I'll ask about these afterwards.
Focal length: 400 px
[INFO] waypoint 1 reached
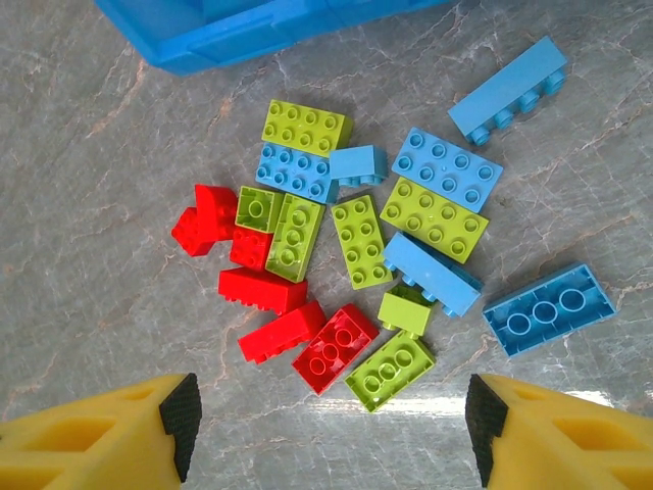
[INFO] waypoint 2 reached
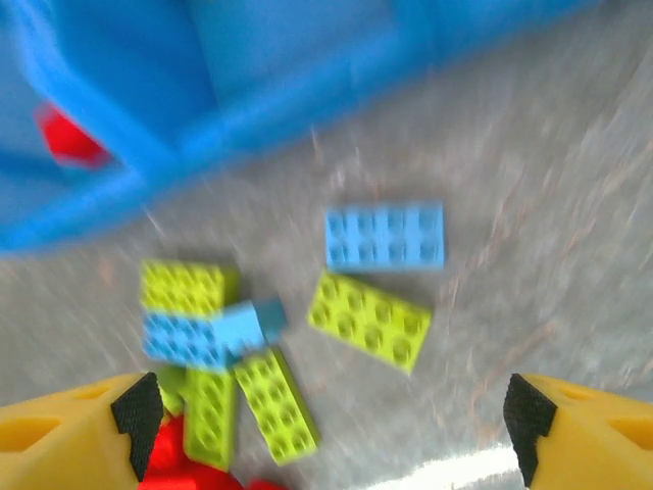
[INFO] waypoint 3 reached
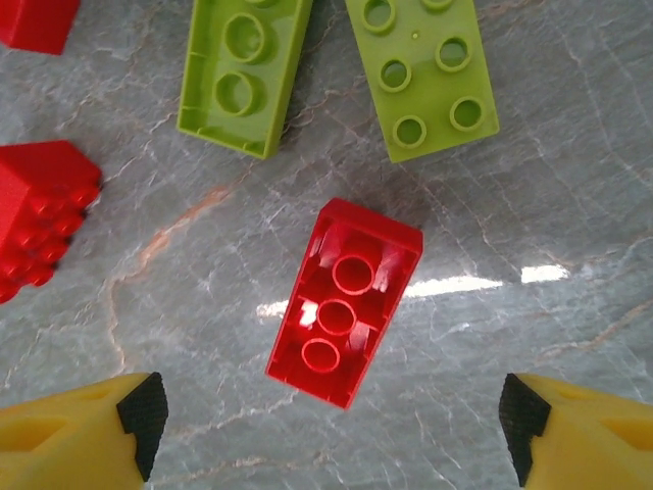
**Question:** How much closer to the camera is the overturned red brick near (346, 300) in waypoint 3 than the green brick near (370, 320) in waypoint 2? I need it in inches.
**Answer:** 3.6 inches

